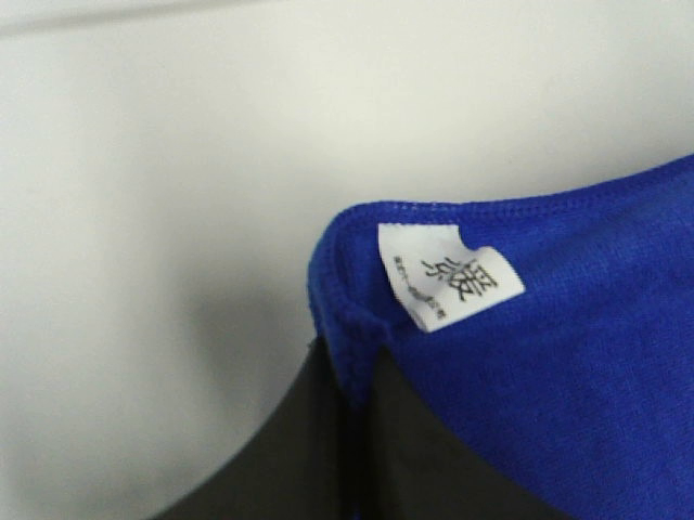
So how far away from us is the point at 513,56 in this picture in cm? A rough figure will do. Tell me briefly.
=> Estimated at 24 centimetres.
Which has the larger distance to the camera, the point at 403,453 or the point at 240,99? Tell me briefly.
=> The farther one is the point at 240,99.
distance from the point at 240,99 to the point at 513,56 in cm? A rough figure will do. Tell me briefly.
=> My estimate is 12 centimetres.
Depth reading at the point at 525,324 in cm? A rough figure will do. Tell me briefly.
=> Roughly 18 centimetres.
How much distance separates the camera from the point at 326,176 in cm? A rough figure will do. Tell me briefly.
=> I'd estimate 20 centimetres.
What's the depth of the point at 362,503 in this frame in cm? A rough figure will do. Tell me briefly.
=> Approximately 10 centimetres.
